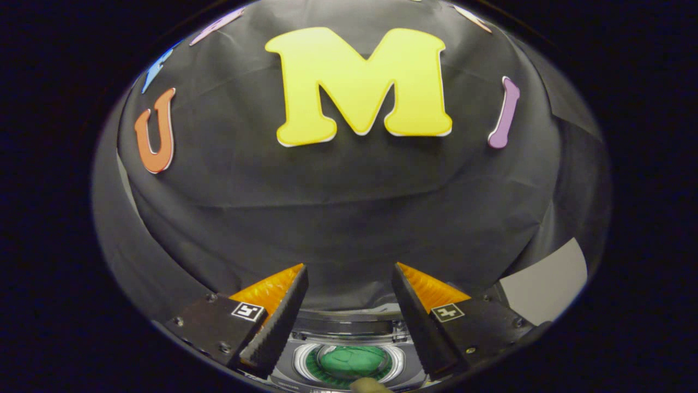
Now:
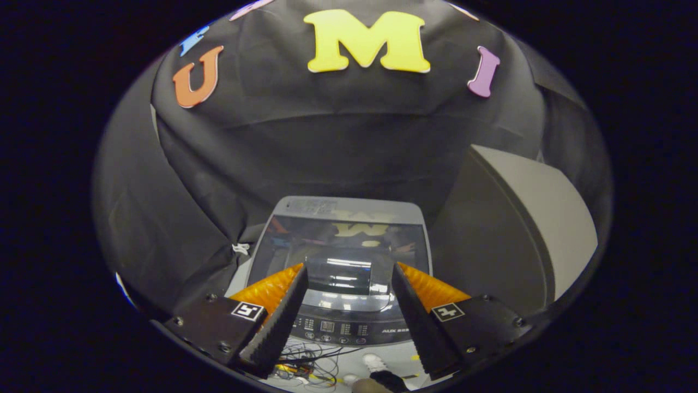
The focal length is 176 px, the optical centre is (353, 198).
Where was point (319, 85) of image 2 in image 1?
[298, 165]
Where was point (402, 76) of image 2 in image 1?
[412, 143]
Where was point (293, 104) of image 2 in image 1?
[268, 187]
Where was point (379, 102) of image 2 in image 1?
[382, 181]
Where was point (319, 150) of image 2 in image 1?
[309, 238]
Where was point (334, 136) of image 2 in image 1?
[325, 224]
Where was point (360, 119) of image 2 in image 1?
[357, 204]
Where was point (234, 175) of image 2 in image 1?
[219, 252]
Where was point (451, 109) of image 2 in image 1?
[466, 174]
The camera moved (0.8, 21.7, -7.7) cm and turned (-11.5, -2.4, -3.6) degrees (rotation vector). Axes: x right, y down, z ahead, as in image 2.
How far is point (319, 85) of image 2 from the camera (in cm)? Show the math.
Match in image 1: (298, 165)
Lens distortion: too large to triangulate
Estimated depth: about 40.3 cm
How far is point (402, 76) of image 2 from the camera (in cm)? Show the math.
Match in image 1: (412, 143)
Lens distortion: too large to triangulate
Estimated depth: about 38.2 cm
